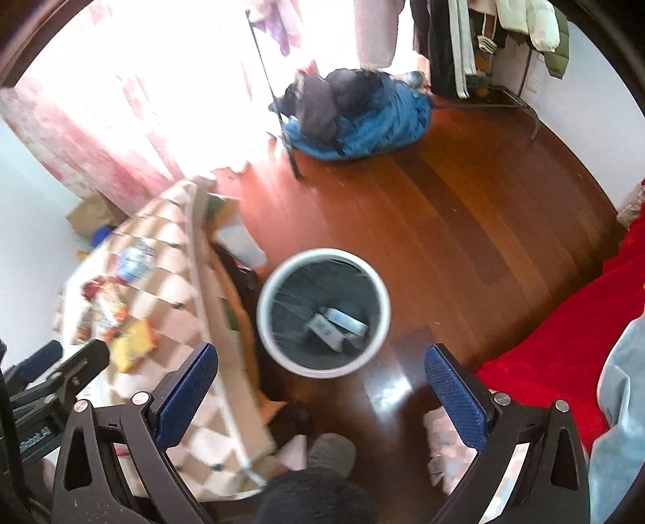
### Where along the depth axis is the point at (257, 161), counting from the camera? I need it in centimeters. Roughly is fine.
108

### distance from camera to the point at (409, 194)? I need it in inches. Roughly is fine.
34

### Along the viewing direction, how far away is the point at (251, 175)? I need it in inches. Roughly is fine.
41

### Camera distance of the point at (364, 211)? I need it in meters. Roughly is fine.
0.86

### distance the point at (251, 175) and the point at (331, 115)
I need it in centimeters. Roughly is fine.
48

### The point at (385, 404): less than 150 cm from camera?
Yes.

